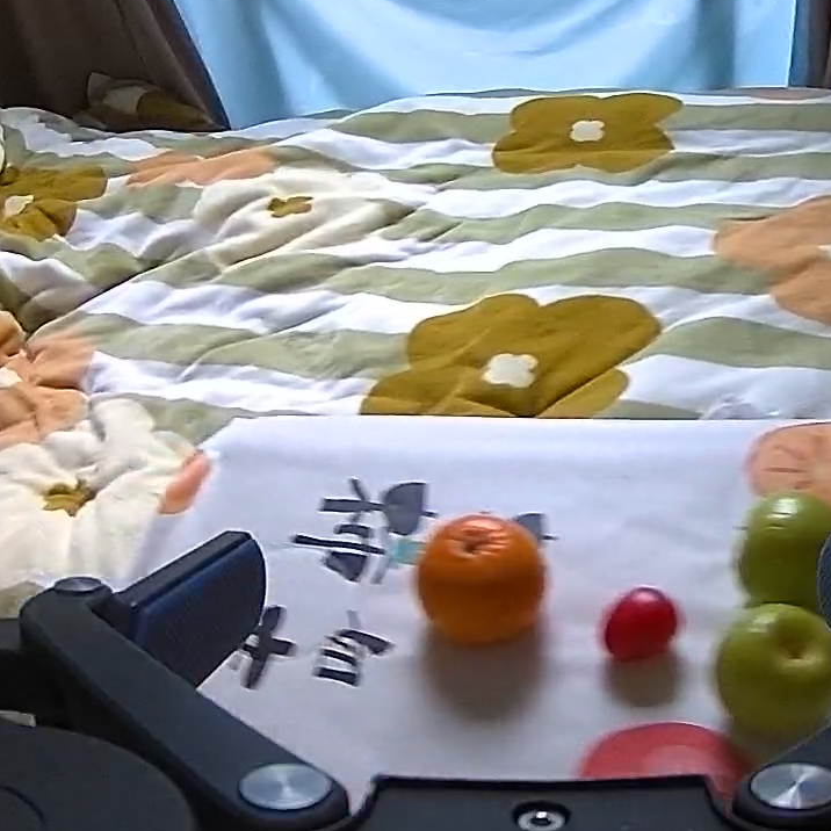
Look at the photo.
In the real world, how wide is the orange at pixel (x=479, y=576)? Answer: 56 millimetres.
